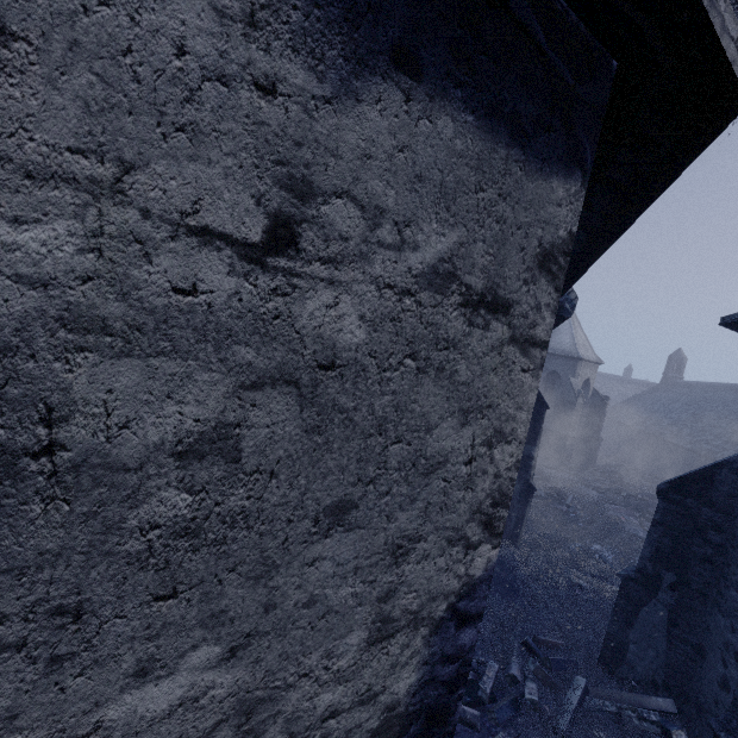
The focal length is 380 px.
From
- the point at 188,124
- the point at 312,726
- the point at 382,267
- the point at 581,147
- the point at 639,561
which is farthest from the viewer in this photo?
the point at 639,561

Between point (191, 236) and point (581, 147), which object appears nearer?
point (191, 236)

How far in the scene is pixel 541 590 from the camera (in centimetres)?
950

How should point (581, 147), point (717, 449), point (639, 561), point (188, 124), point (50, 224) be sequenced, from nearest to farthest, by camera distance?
point (50, 224) < point (188, 124) < point (581, 147) < point (639, 561) < point (717, 449)

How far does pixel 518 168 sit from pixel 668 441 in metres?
39.0

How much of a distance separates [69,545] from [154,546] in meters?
0.24

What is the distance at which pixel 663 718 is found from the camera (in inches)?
252

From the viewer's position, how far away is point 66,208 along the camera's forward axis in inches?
41.6

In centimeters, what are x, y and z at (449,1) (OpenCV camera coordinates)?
(33, -151, 155)

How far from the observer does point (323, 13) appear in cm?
131

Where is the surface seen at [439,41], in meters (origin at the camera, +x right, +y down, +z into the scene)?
(0.29, -1.35, 1.55)

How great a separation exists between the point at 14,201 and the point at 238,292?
23.7 inches

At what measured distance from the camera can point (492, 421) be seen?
2.11 m

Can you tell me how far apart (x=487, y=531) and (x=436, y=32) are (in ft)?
8.10

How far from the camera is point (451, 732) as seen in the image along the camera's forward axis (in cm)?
240

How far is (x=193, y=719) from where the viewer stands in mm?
1504

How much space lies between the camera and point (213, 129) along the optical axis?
1202mm

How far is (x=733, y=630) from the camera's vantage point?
5847mm

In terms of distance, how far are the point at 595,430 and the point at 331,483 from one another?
101ft

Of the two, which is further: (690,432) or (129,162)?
(690,432)

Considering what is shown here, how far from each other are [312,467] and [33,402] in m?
0.93

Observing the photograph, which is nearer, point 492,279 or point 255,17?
point 255,17

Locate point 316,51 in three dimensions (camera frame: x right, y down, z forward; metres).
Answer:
(-0.18, -1.11, 1.32)
